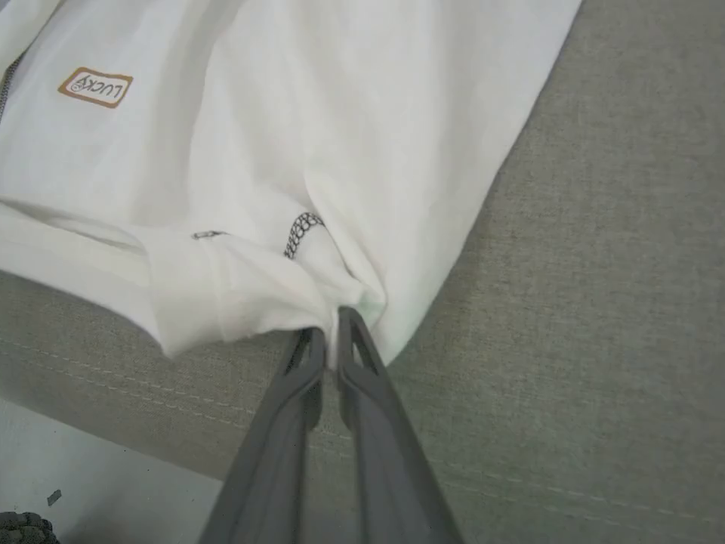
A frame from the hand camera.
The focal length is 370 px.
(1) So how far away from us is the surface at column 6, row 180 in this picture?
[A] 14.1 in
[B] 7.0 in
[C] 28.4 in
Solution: B
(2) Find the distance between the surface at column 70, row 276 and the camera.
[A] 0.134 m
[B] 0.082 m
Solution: A
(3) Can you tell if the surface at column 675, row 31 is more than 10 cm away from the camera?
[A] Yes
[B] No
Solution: A
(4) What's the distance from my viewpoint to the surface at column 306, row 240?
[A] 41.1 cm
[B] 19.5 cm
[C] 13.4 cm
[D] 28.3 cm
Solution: C
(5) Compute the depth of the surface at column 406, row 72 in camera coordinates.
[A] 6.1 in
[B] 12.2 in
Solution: A
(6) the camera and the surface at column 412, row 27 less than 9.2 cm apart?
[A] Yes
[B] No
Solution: B
